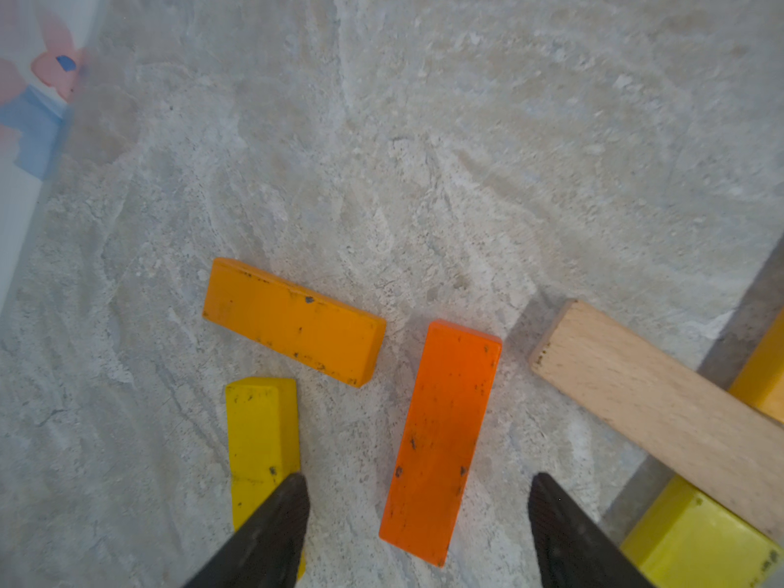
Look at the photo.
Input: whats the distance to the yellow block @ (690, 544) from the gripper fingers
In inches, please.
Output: 3.7
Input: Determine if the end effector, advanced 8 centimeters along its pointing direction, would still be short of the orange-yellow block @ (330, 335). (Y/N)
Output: N
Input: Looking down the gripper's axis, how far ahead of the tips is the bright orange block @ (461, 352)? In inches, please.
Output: 1.6
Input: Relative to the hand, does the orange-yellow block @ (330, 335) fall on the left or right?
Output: left
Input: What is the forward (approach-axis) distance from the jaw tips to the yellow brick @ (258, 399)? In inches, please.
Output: 2.0
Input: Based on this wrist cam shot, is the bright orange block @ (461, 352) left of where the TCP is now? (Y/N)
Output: N
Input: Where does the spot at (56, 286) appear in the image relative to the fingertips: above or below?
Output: above
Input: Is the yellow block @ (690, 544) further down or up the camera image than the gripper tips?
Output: down
